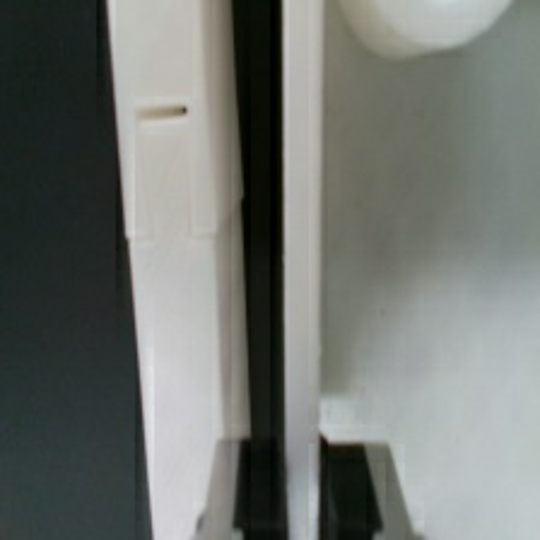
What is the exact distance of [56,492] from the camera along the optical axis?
137mm

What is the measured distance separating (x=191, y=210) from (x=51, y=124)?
6.1 centimetres

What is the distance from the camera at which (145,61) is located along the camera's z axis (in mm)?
82

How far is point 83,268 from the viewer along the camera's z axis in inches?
4.82

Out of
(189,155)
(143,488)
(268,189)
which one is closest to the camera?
(189,155)

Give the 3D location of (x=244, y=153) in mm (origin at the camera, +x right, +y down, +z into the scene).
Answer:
(-8, -18, 110)

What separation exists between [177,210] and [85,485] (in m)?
0.083

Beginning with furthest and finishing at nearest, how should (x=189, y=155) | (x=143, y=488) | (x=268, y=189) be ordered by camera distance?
(x=143, y=488)
(x=268, y=189)
(x=189, y=155)

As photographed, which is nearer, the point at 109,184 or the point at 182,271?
the point at 182,271

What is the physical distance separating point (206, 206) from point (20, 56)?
0.073 meters

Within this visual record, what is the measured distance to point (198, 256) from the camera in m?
0.087

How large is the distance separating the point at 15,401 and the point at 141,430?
0.150ft

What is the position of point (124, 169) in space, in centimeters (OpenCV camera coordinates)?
(-3.4, -1.2, 8.6)

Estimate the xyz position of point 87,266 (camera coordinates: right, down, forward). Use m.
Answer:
(-0.059, 0.000, 0.122)

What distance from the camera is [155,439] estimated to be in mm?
94

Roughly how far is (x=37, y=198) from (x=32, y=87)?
1.9cm

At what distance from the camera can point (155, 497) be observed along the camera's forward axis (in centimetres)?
9.7

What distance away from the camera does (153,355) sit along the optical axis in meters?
0.091

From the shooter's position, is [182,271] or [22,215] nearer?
[182,271]

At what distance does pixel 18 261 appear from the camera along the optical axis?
125 millimetres

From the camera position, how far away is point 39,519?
140 mm

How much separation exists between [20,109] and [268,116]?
77 millimetres

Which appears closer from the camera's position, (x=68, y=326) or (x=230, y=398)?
(x=230, y=398)
